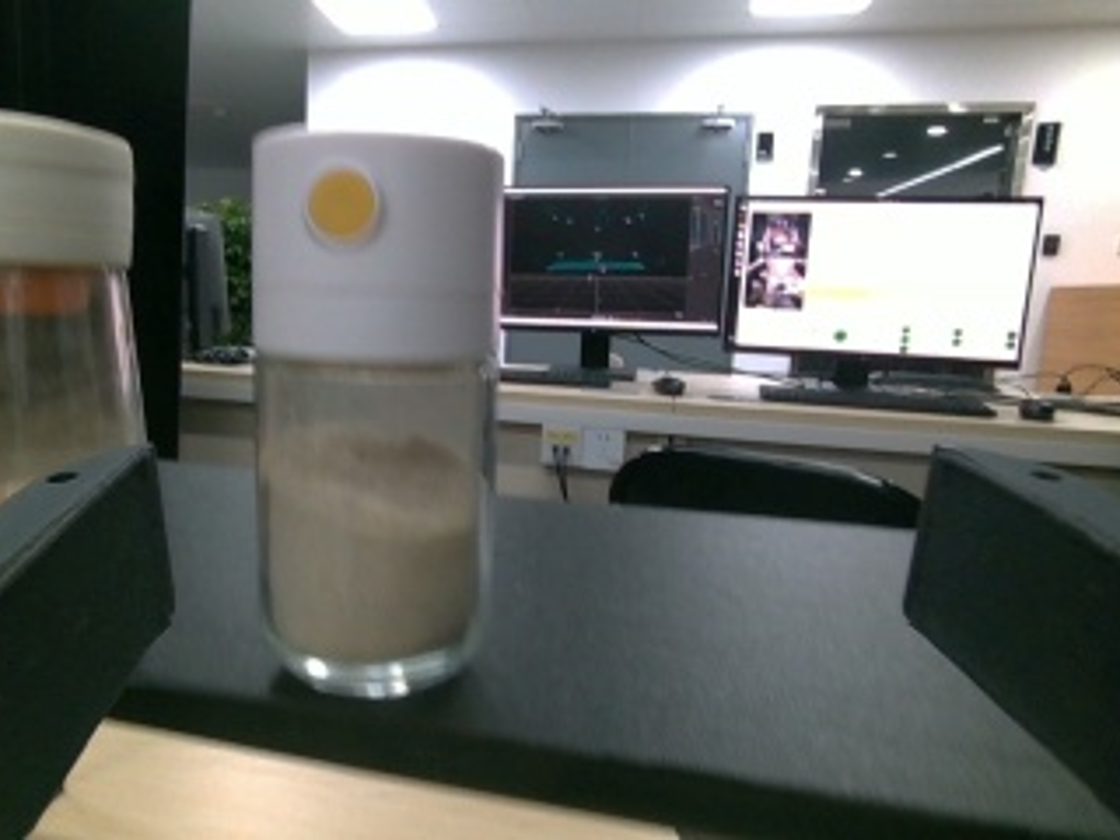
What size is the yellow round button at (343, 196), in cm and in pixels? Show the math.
Real size ≈ 1.5 cm
Edge pixels: (343, 169), (343, 239)
Apparent size = 239 - 169 = 70 px
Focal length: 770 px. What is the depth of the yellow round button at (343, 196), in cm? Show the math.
Distance from the camera = focal length × real size / apparent size = 770 × 1.5 / 70 = 16.5 cm
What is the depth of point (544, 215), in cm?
190.6
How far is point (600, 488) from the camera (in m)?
1.590
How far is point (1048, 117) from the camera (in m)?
3.201
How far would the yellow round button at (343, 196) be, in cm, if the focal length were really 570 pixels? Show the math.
Distance from the camera = focal length × real size / apparent size = 570 × 1.5 / 70 = 12.2 cm
